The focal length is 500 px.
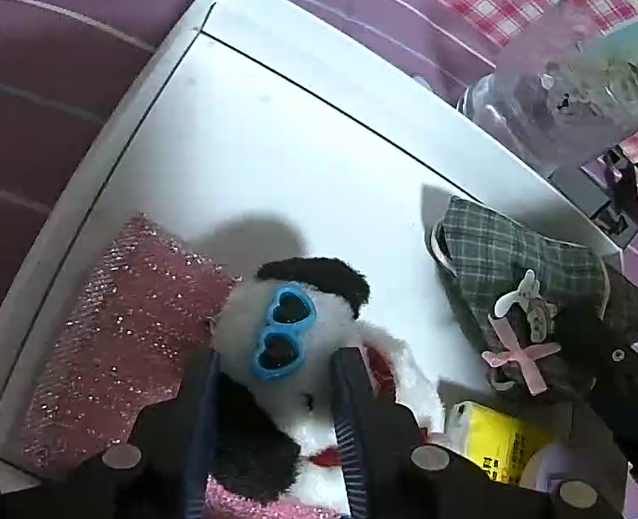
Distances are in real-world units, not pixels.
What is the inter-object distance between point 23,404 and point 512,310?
0.18 metres

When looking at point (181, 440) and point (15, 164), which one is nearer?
point (181, 440)

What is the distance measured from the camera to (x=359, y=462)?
0.08m

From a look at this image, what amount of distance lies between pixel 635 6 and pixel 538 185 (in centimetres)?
19.3

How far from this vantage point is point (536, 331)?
19.8cm

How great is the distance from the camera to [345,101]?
0.22 meters

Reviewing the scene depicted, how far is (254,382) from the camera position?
10.8cm

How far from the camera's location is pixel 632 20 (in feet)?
0.95

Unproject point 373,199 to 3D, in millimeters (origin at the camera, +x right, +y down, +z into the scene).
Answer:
(24, -27, 220)

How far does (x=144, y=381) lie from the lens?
0.13m

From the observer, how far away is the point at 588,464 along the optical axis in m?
0.18

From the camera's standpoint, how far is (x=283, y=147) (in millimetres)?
204

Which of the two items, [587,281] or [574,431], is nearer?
[587,281]

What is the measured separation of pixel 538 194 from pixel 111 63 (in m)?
0.21

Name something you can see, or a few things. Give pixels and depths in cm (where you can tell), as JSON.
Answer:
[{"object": "panda plush", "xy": [302, 339], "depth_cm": 11.1}, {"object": "glittery pink sponge", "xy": [129, 332], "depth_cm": 13.0}, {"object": "shallow white tray", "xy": [129, 142]}]

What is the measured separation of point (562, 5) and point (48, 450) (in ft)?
0.97

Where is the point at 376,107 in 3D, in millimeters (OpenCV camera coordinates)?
(27, -69, 221)
